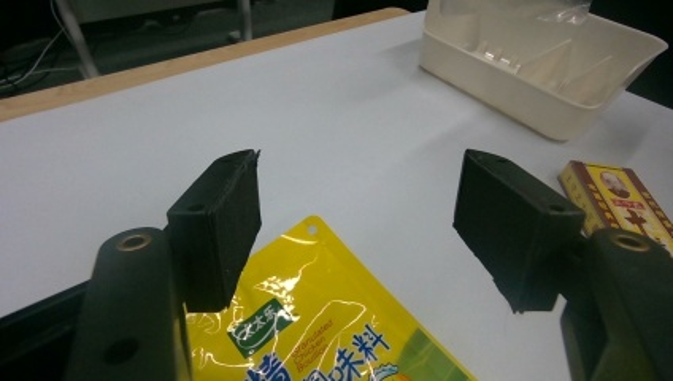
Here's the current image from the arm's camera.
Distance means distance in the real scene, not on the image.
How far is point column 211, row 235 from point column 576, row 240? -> 7.9 centimeters.
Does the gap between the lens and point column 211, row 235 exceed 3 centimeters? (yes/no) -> Yes.
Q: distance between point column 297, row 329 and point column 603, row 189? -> 28.9 centimeters.
